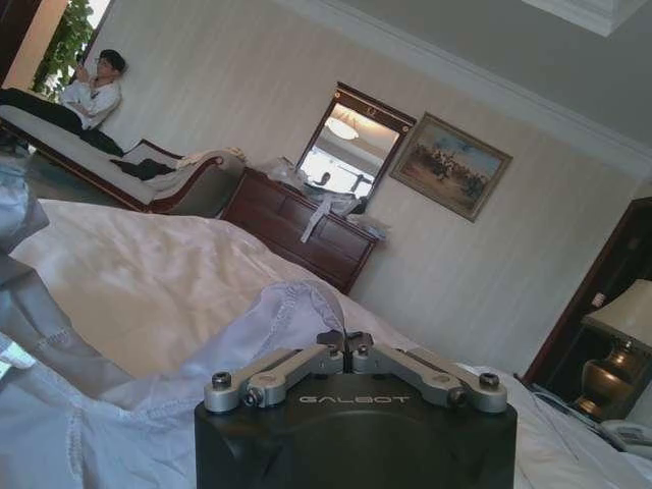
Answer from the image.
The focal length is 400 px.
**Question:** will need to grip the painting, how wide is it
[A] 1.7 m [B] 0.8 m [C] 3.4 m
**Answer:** B

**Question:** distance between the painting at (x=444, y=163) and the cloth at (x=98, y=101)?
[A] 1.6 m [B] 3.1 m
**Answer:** B

